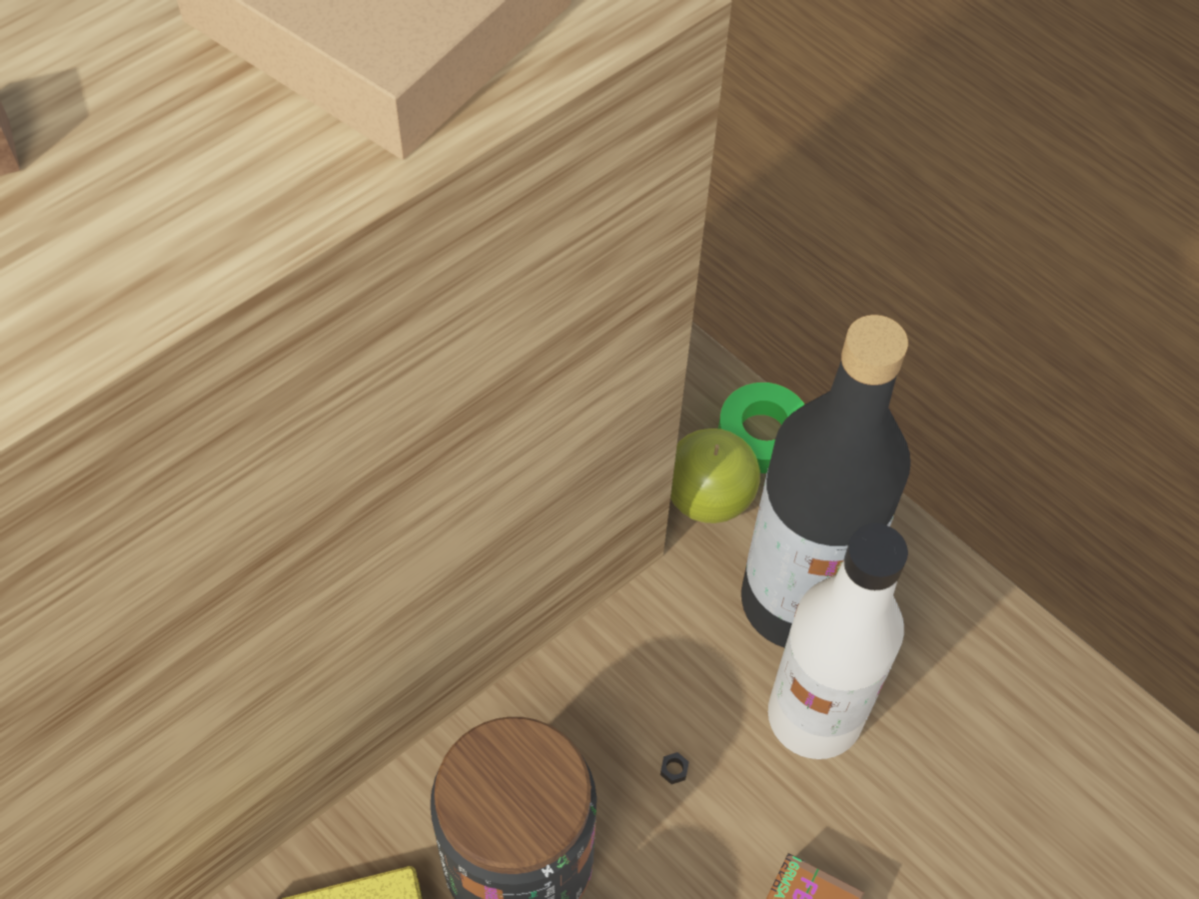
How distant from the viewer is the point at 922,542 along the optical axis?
1078mm

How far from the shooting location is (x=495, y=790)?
2.796 feet

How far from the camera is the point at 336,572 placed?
0.76 metres

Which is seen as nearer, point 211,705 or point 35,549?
point 35,549

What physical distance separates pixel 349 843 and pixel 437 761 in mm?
72

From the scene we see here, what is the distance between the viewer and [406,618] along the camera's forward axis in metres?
0.85

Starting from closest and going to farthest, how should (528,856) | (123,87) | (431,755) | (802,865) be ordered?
1. (123,87)
2. (528,856)
3. (802,865)
4. (431,755)

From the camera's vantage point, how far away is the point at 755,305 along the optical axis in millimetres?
2184

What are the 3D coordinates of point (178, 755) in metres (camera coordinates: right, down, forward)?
(-0.204, 0.148, 0.785)

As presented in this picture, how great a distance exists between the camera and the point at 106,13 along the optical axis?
0.63m

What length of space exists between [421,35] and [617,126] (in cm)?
10.0

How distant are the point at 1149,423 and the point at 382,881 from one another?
147.8cm

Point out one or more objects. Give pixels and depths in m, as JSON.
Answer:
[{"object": "bottle", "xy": [840, 648], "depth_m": 0.871}]

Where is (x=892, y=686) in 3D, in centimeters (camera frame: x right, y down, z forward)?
(18.6, 15.0, 102.6)

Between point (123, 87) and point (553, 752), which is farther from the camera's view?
point (553, 752)

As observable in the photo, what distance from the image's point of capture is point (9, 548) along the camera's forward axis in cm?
57.2

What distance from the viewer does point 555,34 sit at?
0.63 meters

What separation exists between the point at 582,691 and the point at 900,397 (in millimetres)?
1189
